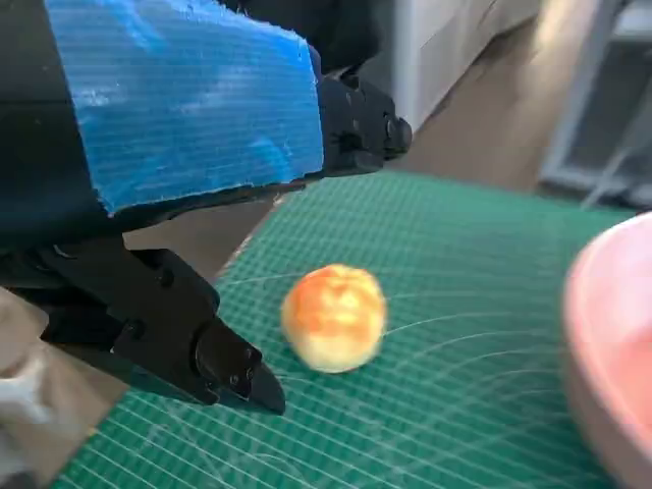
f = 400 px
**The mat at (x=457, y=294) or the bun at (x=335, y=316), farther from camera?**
The mat

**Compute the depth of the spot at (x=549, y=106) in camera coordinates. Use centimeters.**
170.2 cm

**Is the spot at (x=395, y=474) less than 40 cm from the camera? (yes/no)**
Yes

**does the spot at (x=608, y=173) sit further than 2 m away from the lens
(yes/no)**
No

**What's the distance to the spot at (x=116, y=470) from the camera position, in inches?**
9.8 in

